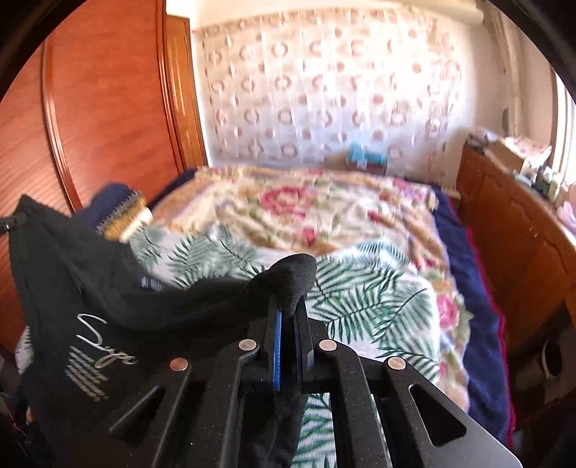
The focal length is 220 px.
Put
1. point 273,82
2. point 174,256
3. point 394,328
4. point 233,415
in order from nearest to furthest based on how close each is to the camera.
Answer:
point 233,415, point 394,328, point 174,256, point 273,82

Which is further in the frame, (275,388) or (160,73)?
(160,73)

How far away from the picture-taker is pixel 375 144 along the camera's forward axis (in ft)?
5.14

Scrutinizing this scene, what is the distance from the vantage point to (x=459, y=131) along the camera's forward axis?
1224 millimetres

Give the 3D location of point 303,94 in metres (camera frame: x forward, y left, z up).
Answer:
(1.475, -0.131, 1.201)

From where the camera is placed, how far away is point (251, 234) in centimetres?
76.7

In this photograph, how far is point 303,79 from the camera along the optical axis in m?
1.40

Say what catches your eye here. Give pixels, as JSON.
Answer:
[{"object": "black garment", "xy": [72, 274]}]

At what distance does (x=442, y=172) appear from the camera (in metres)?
1.48

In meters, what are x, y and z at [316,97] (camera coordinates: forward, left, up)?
(1.465, -0.231, 1.172)

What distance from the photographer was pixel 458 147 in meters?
1.30

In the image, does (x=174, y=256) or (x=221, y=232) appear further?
(x=221, y=232)

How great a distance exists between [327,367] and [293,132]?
1912 millimetres

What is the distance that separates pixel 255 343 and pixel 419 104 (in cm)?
190.0

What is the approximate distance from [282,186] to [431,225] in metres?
0.71

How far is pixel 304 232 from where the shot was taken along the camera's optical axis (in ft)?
2.56

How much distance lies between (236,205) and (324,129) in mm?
1149

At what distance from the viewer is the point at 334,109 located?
4.912 ft
